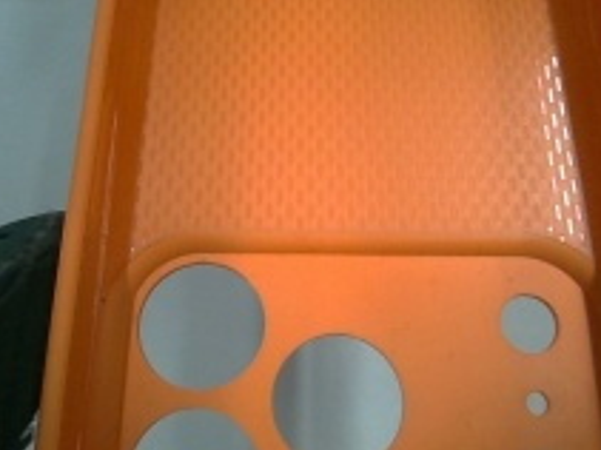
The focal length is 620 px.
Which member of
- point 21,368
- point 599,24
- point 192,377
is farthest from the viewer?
point 192,377

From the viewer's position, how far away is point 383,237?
8.3cm

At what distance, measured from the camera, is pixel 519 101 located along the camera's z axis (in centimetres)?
9.1

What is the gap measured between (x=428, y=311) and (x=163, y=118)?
0.146ft

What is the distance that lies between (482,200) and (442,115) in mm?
14

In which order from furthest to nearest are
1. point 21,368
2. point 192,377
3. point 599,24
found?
point 192,377
point 599,24
point 21,368

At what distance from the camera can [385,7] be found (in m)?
0.094

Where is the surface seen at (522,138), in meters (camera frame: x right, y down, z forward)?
(0.032, -0.013, 0.089)

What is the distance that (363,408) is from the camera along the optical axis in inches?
6.91

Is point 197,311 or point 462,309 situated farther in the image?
point 197,311

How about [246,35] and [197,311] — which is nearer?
[246,35]

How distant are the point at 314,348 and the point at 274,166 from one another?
10.4cm

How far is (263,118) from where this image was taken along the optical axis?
0.087m

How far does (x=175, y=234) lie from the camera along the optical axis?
81 mm

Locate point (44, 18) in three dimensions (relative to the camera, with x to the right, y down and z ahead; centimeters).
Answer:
(-8.5, -6.8, 19.9)

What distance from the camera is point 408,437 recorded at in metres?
0.074

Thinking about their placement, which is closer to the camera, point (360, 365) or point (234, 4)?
point (234, 4)

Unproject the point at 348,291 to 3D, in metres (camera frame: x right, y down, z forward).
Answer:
(0.006, 0.008, 0.079)

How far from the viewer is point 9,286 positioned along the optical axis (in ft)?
0.220

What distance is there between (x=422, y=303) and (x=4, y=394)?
0.050 metres

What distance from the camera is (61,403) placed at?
0.069 metres

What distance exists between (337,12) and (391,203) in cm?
3.1
